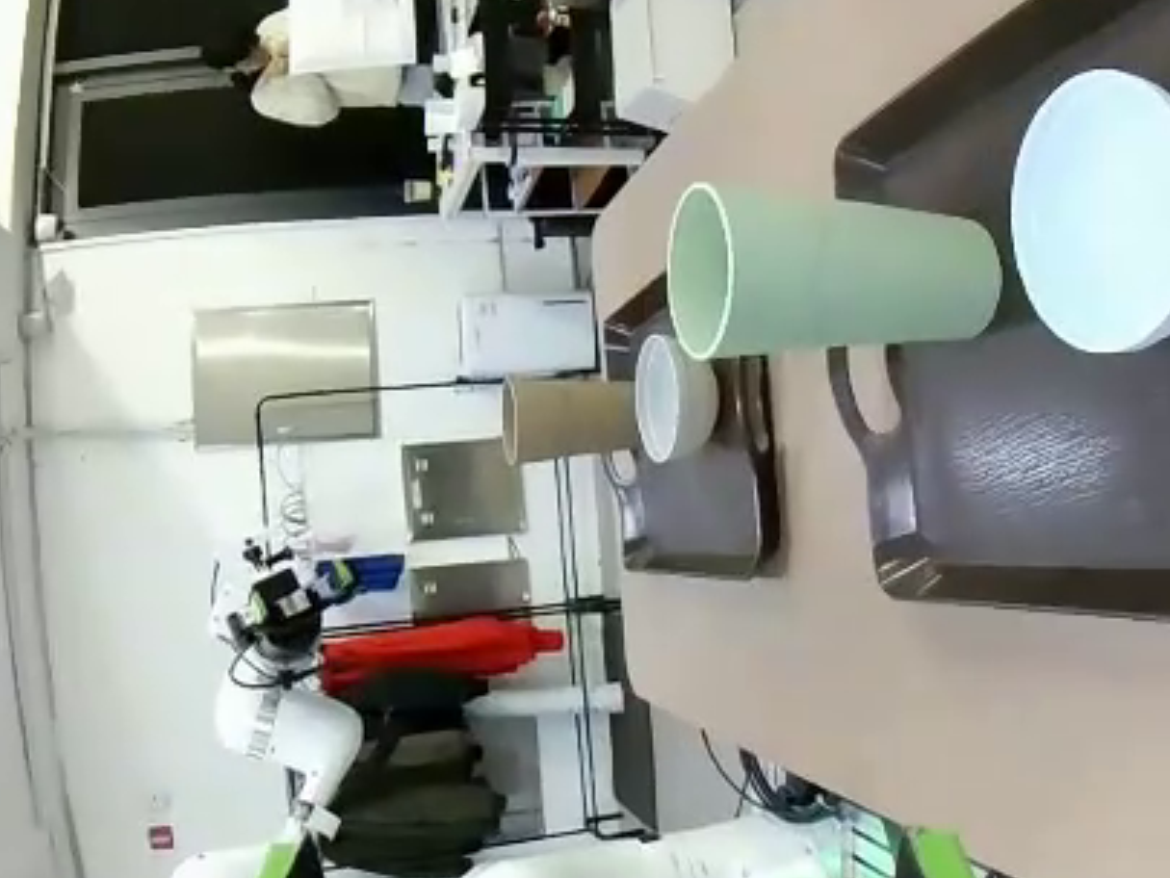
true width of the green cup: 7.2 centimeters
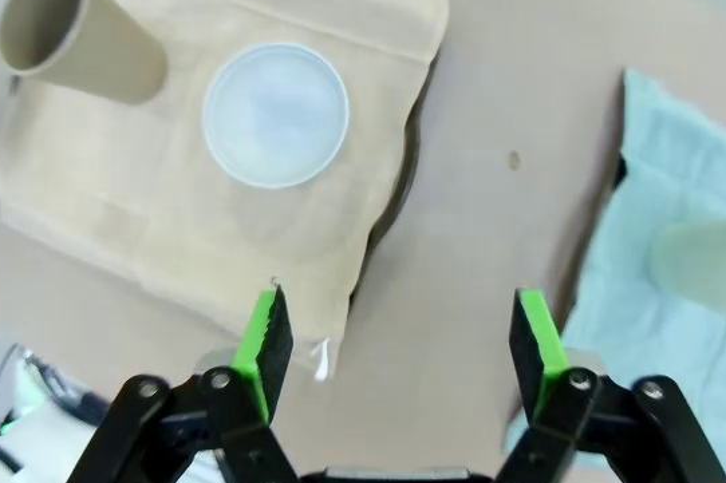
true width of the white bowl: 12.3 centimeters
